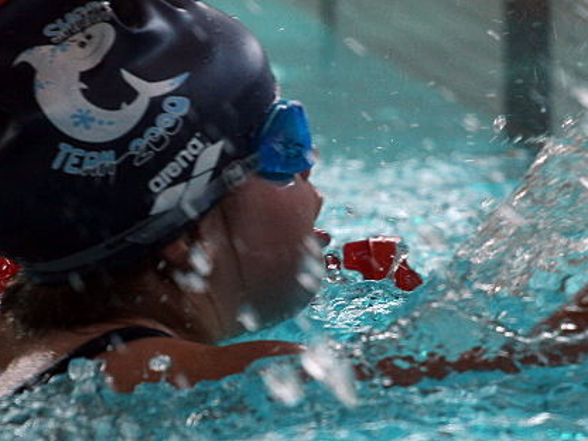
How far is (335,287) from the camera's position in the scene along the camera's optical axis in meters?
5.47

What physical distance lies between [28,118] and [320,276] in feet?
1.70

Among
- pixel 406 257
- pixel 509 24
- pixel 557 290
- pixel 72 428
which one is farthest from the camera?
pixel 509 24

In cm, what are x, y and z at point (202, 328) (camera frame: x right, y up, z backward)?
(-10, -12, -354)

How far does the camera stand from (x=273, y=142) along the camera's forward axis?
354cm

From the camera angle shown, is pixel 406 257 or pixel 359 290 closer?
pixel 359 290

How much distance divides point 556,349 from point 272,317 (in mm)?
362

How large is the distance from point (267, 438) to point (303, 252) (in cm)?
39

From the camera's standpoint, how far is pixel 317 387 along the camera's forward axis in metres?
3.35

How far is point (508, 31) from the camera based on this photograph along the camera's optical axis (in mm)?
9991

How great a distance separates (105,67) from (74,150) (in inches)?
4.5

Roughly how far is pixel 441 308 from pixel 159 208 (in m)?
0.51

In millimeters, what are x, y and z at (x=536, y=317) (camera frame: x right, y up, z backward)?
(316, -126, -4195)

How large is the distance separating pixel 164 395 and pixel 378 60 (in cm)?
875

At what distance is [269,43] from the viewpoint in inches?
506

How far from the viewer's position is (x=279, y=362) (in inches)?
127

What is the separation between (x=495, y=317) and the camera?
4.14 meters

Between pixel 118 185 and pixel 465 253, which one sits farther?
pixel 465 253

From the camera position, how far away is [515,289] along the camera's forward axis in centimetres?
445

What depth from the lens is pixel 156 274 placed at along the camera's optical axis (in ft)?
11.4

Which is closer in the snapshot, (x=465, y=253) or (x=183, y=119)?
(x=183, y=119)

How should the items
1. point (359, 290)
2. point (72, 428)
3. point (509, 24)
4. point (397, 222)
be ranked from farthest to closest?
point (509, 24) → point (397, 222) → point (359, 290) → point (72, 428)

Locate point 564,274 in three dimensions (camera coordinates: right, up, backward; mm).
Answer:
(391, -79, -4652)
